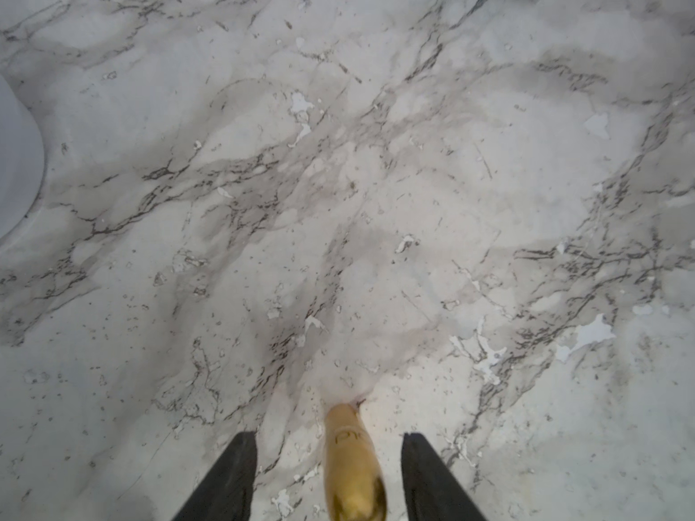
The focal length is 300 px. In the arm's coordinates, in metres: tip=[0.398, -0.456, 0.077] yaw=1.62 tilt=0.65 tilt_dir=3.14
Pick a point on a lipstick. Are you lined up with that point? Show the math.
Lipstick: at (353, 475)
Spot straight below the gripper: (322, 405)
Offset right in the picture ≈ 0.007 m
Offset up in the picture ≈ -0.004 m
Picture right, in the arm's axes = (cos(yaw), sin(yaw)) = (cos(1.62), sin(1.62)) = (-0.049, 0.999)
Picture up, in the arm's axes = (-sin(yaw), cos(yaw)) = (-0.999, -0.049)
Move = offset right * picture right + offset up * picture up = 0.007 * (-0.049, 0.999) + (-0.004) * (-0.999, -0.049) = (0.004, 0.007) m
Goal = tip + move = (0.398, -0.456) + (0.004, 0.007) = (0.402, -0.449) m
Distance to move = sqrt(0.004^2 + 0.007^2) = 0.008 m
Lined up (within 0.02 m)? 0.008 < 0.02, so yes
